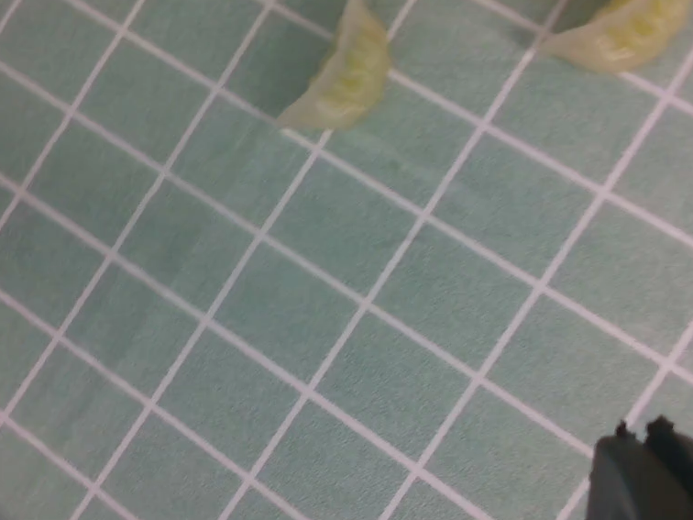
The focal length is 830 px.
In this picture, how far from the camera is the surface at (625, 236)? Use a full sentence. The camera is separated from the surface at (625, 236) by 29.3 cm.
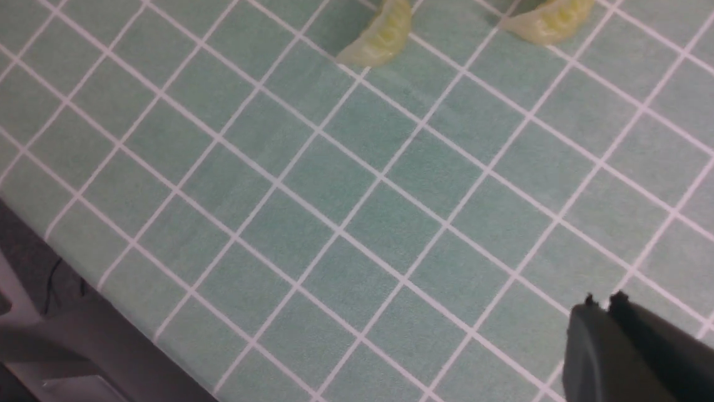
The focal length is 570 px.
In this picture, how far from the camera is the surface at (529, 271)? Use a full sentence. The camera is separated from the surface at (529, 271) by 31.3 cm.
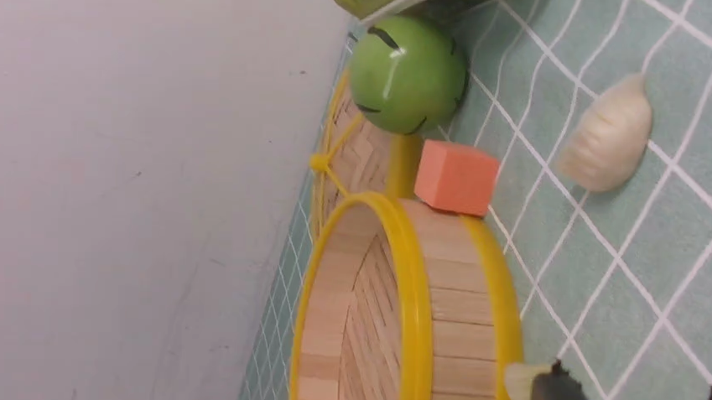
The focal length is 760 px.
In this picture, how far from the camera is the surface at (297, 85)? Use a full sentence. The camera is separated from the surface at (297, 85) by 81.5 cm.
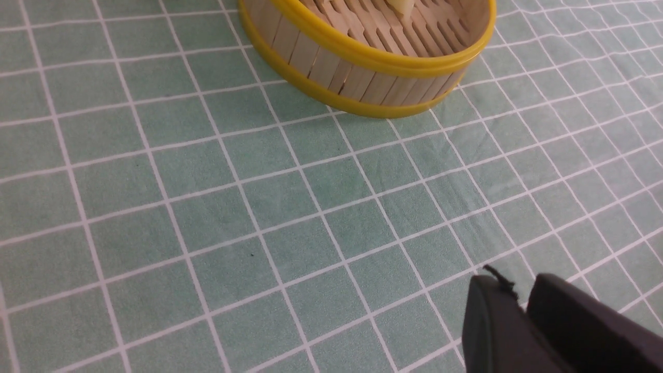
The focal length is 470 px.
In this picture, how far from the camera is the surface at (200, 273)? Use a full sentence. The camera is separated from the surface at (200, 273) by 28.6 cm.
